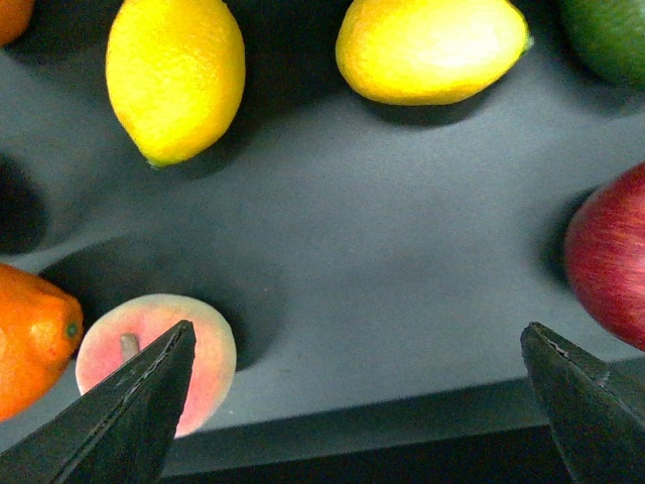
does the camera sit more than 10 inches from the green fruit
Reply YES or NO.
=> NO
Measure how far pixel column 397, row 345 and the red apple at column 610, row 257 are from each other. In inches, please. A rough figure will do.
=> approximately 4 inches
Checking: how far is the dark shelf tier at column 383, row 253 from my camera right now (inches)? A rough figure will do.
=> approximately 9 inches
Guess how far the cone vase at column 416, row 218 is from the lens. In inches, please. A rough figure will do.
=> not in this picture
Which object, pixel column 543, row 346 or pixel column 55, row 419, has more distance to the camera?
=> pixel column 543, row 346
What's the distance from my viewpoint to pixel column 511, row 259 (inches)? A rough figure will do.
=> approximately 8 inches
